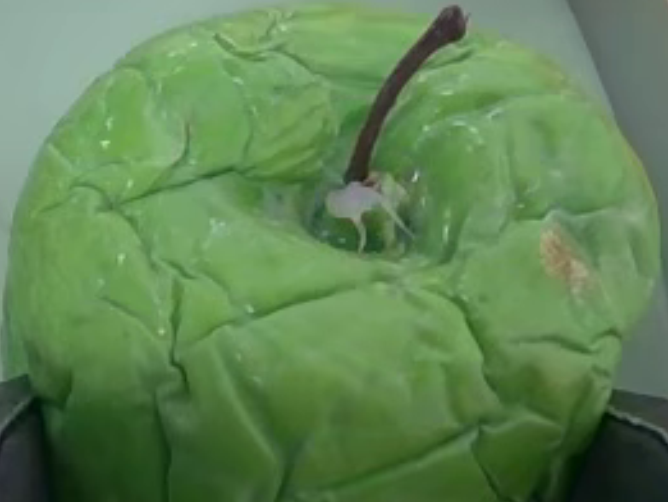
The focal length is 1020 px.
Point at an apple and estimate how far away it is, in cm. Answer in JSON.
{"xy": [331, 272], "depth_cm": 8.2}
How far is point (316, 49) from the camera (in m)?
0.097
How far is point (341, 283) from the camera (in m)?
0.081
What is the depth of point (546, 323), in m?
0.081
